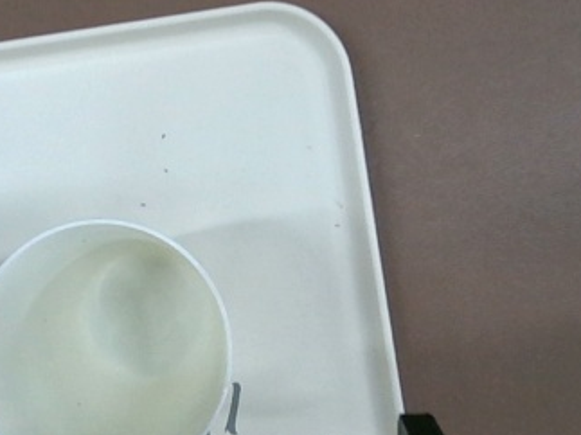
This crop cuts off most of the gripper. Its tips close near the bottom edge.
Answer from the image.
lateral gap from the gripper to the cup @ (99,353):
4.4 centimetres to the left
forward gap from the jaw tips along the gripper's axis to the cup @ (99,353):
11.7 centimetres
